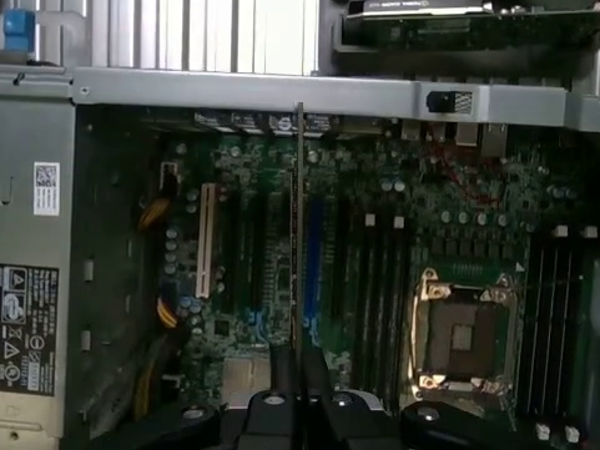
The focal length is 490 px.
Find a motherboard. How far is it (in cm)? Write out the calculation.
Pixel: (447, 233)
Opposite edges: (158, 250), (585, 280)
Size in pixels = sqrt((585 - 158)^2 + (280 - 250)^2) = 428 px
Real size ≈ 32.3 cm
Distance from the camera = focal length * real size / size in pixels = 490 * 32.3 / 428 = 37.0 cm
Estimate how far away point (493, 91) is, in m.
0.22
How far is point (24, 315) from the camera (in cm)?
24.0
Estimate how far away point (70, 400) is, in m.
0.25
